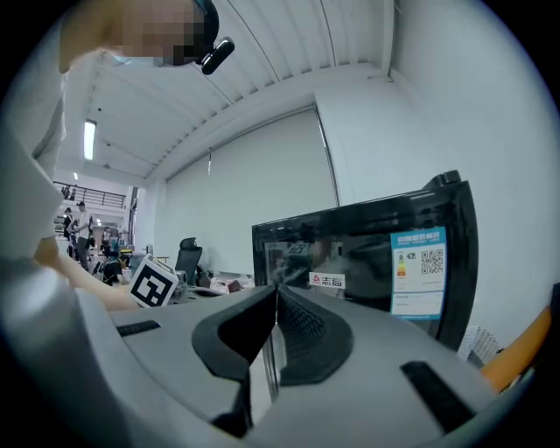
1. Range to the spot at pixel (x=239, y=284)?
About 1.46 meters.
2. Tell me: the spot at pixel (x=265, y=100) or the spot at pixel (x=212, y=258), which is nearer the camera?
The spot at pixel (x=265, y=100).
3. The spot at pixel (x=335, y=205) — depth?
About 1.18 meters.
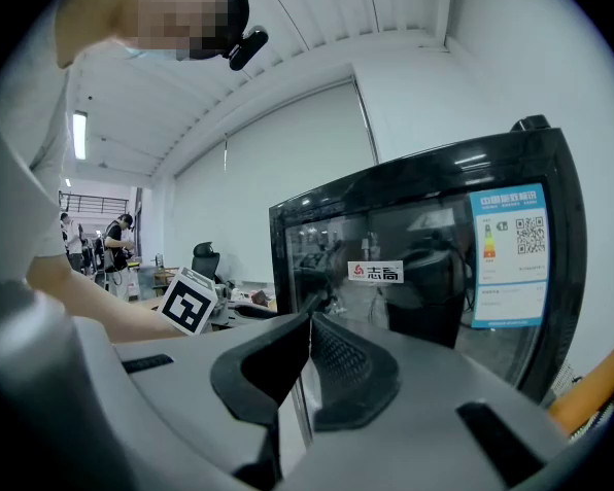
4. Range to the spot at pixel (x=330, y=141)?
About 1.21 meters.
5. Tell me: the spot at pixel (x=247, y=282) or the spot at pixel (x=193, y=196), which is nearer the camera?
The spot at pixel (x=247, y=282).
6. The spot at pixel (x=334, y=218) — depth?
About 0.18 meters.
